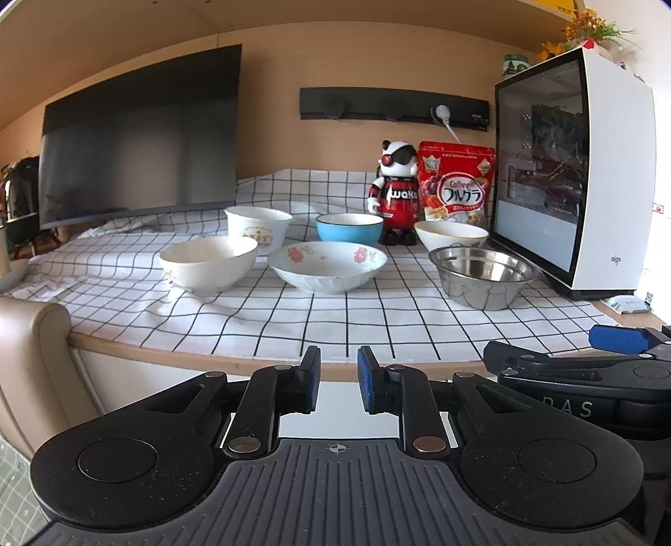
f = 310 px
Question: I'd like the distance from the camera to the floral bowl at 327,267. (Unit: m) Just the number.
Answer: 0.551

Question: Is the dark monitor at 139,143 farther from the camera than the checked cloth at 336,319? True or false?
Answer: true

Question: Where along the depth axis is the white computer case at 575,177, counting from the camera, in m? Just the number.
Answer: 0.382

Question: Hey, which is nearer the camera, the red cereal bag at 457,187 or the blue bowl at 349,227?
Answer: blue bowl

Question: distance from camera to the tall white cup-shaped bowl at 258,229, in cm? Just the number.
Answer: 58.5

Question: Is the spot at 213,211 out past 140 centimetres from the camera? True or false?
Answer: false

